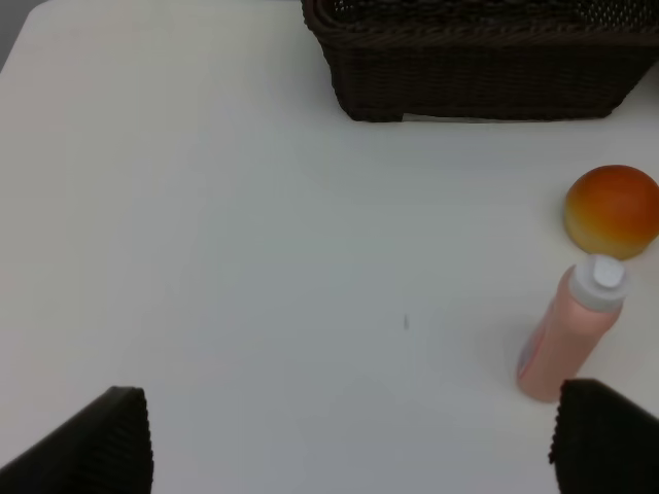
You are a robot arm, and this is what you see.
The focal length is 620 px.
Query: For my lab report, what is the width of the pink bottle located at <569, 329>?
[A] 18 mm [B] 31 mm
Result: B
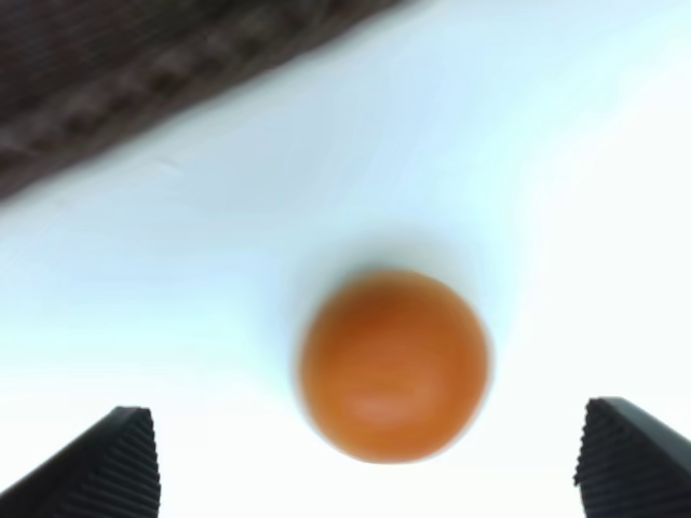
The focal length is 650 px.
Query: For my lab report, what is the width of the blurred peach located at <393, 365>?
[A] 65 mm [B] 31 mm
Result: A
